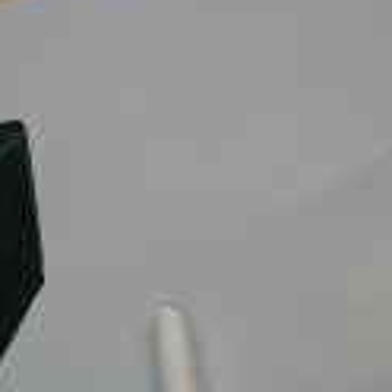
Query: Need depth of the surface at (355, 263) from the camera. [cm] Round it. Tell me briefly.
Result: It's roughly 26 cm from the lens.
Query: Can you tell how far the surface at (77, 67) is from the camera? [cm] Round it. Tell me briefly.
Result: The depth is 39 cm.
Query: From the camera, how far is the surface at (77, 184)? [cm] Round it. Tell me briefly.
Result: Roughly 32 cm from the viewpoint.
